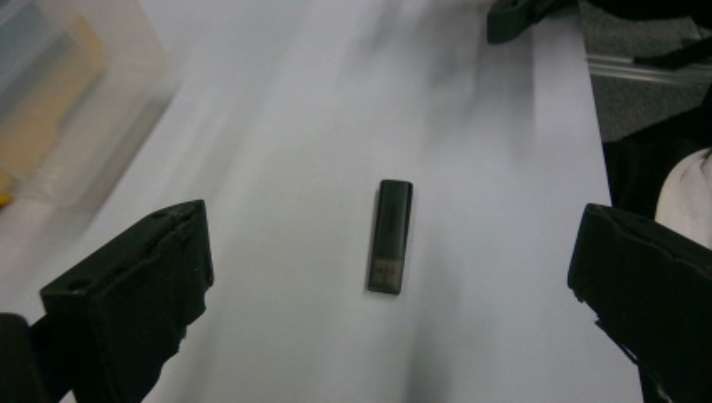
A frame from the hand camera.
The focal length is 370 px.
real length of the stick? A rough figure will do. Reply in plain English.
Probably 6 cm.
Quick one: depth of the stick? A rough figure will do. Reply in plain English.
Maybe 19 cm.
